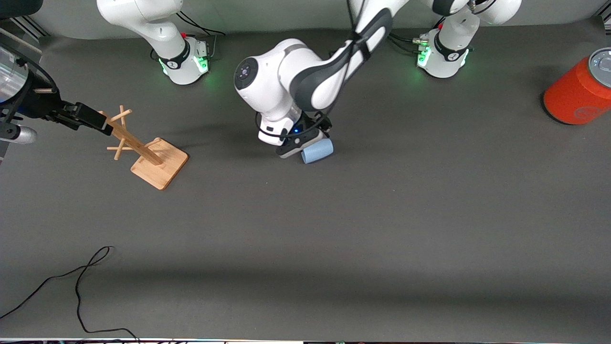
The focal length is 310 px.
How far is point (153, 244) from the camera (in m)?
1.041
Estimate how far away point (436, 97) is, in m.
1.197
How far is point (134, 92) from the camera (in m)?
1.266
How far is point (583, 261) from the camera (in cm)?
96.7
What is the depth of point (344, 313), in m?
0.949
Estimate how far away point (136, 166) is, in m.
1.133
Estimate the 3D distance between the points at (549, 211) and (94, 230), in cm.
152.9
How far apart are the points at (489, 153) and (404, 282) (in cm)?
55.5
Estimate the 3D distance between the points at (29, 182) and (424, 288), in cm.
143.6
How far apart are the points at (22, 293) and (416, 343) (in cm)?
126.0
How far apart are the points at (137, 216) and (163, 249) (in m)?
0.162
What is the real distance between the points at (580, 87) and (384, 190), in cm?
71.3
